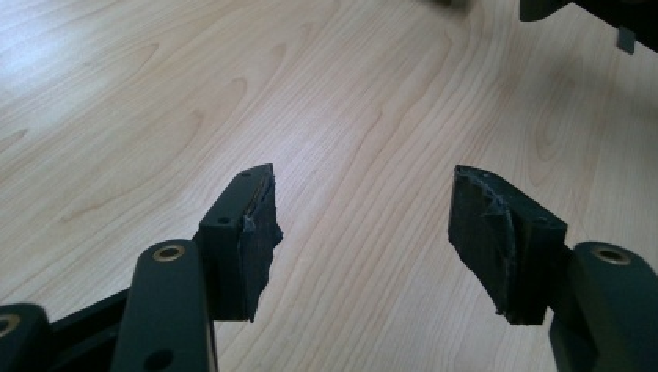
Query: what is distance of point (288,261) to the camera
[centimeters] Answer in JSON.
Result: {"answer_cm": 19.2}
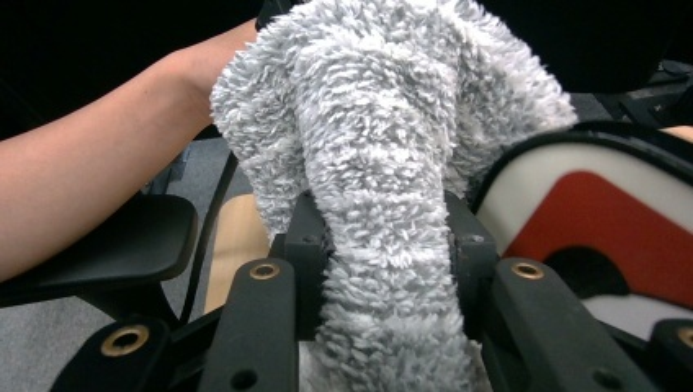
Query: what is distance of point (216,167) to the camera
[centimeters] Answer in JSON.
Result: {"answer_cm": 143.9}
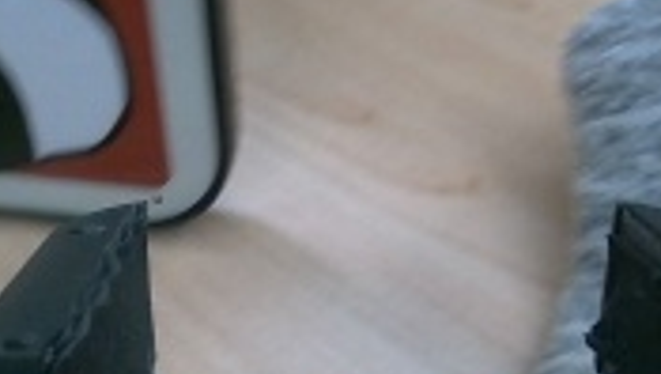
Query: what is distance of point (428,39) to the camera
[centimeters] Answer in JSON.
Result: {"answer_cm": 22.9}
